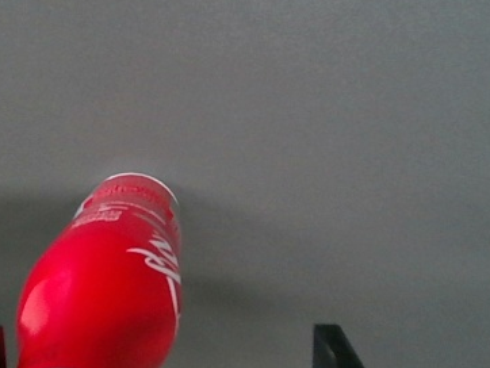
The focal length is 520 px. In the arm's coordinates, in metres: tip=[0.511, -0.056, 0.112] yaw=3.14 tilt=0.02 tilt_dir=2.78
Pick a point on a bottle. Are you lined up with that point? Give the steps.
Bottle: pixel (100, 299)
Where the gripper would land: (153, 333)
Error right in the image ~ -0.012 m
Error up in the image ~ 0.019 m
Image right, in the arm's axes = (cos(yaw), sin(yaw)) = (cos(3.14), sin(3.14)) = (-1.000, 0.002)
Image up, in the arm's axes = (-sin(yaw), cos(yaw)) = (-0.002, -1.000)
Move = error right * image right + error up * image up = -0.012 * (-1.000, 0.002) + 0.019 * (-0.002, -1.000) = (0.012, -0.019) m
Goal = tip + move = (0.511, -0.056) + (0.012, -0.019) = (0.523, -0.075) m
Length of the move = sqrt(0.012**2 + (-0.019)**2) = 0.022 m
Lined up (within 0.02 m)? 0.022 >= 0.02, so no
